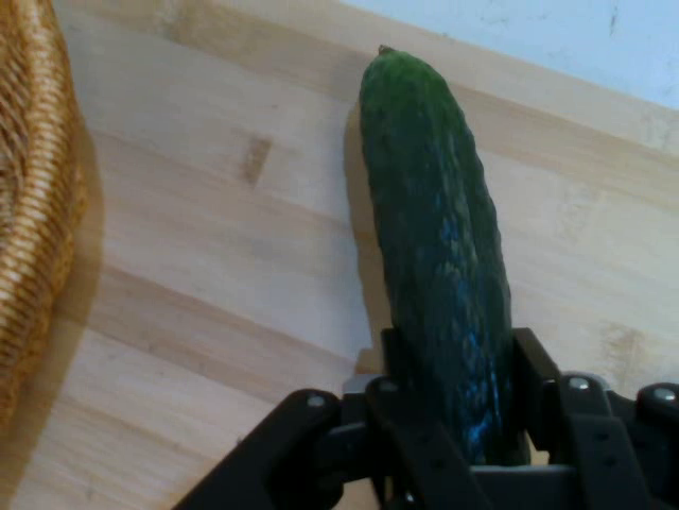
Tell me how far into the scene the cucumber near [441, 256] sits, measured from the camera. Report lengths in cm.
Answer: 16.5 centimeters.
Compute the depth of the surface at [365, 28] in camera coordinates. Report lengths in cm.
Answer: 27.2 centimeters.
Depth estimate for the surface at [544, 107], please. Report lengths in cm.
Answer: 25.9 centimeters.
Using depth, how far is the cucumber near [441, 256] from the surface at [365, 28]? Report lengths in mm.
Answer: 144 millimeters.
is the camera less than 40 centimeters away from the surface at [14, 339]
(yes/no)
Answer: Yes.
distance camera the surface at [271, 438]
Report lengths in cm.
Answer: 12.0 centimeters.
